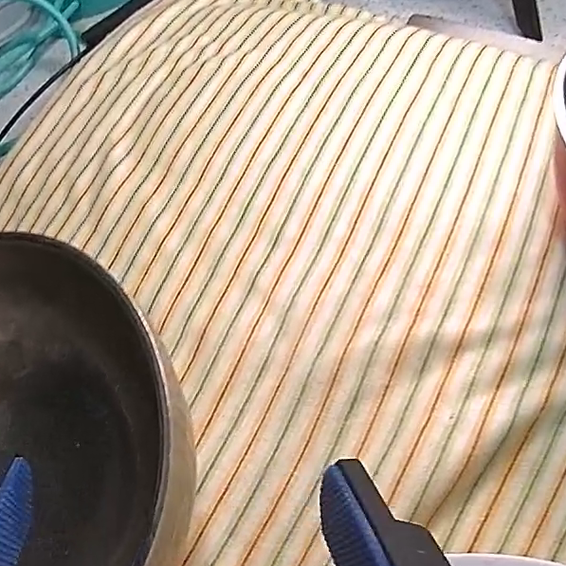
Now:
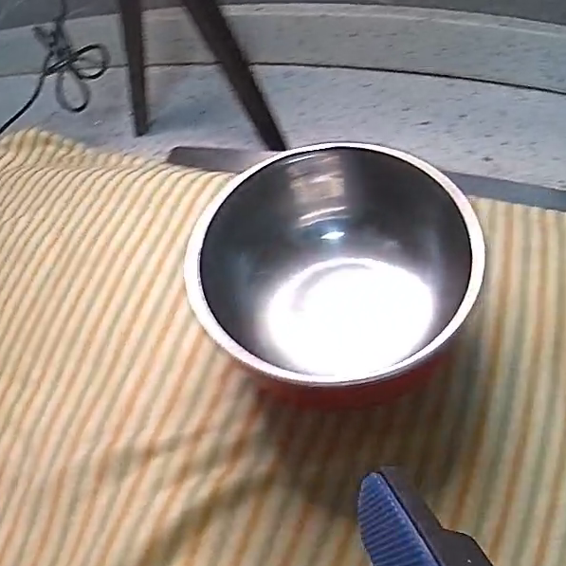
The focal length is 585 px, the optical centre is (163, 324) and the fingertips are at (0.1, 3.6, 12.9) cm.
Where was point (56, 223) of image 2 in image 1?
[299, 63]
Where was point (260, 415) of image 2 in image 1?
out of view
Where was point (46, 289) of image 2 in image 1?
[298, 133]
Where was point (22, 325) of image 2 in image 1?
[267, 171]
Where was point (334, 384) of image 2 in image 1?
out of view
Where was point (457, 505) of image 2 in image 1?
out of view
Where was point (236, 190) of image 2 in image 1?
out of view
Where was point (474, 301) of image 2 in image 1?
out of view
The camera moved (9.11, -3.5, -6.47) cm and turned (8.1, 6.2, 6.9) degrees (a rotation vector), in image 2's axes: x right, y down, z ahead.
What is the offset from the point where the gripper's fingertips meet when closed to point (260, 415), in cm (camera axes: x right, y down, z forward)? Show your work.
Same point in image 1: out of view, so can't triangulate
Estimated depth ≈ 25.2 cm
Right of the camera = (x - centre x) * depth / focal length = (260 - 163) * 25.2 / 585 = 4.2 cm
Down from the camera = (y - centre y) * depth / focal length = (415 - 324) * 25.2 / 585 = 3.9 cm
From the fingertips = (right, down, depth) - fingertips = (4.2, 3.9, 25.2) - (0.1, 3.6, 12.9) = (4.1, 0.3, 12.3) cm
Would the fingertips close on that exact spot? no
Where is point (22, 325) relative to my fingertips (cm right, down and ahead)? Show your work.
Same point in image 1: (267, 171)
Lens distortion: small
With the camera's turn undone = (267, 171) rotated by (-8.1, -6.2, -6.9) degrees = (187, 251)
Parallax in x = 187 - 22 = 165 px
Pixels from centre = 187 - 163 = 24 px
Depth = (focal length * move right - pixels from centre * move ahead) / parallax = (585 * 9.11 - 24 * (-6.47)) / 165 = (5329.35 - (-155.28)) / 165 = 5484.63 / 165 = 33.2 cm
Right of the camera ≈ -8.2 cm
Down from the camera ≈ 0.1 cm
From the fingertips = (right, down, depth) - fingertips = (-8.2, 0.1, 33.2) - (0.1, 3.6, 12.9) = (-8.3, -3.5, 20.3) cm
Would the fingertips close on that exact spot? no
